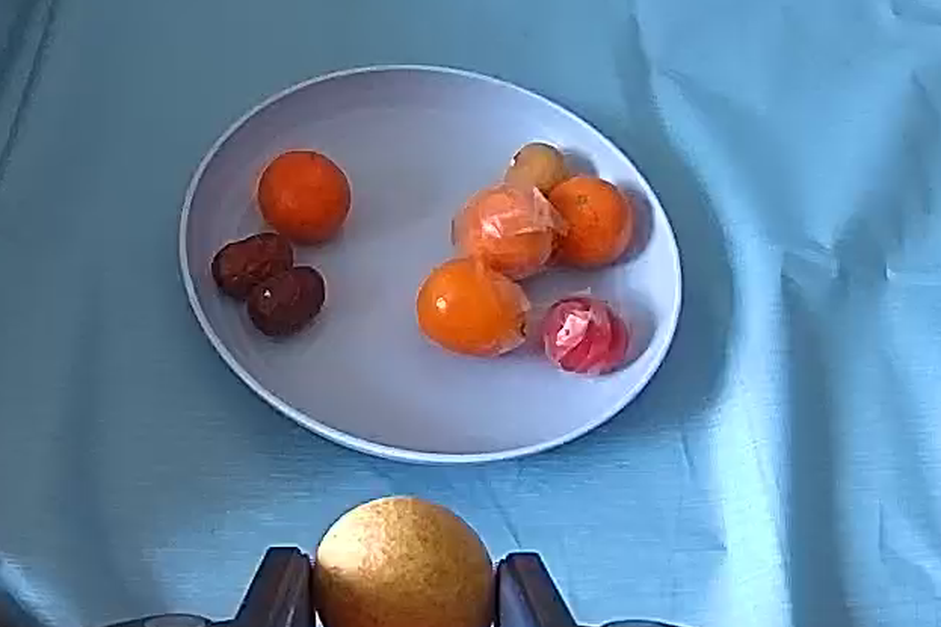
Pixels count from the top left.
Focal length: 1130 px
Operator: Is the white plate @ (422, 138) narrow enough to fit between the fingers when they open to 50cm? Answer yes or no.
Robot: Yes
Operator: If the white plate @ (422, 138) had to go to where the round brown-yellow fruit @ (405, 574) is, what would the move be in the camera's left/right, up/down and forward/back directions? Answer in cm.
Robot: 0.6cm left / 10.6cm down / 34.4cm back
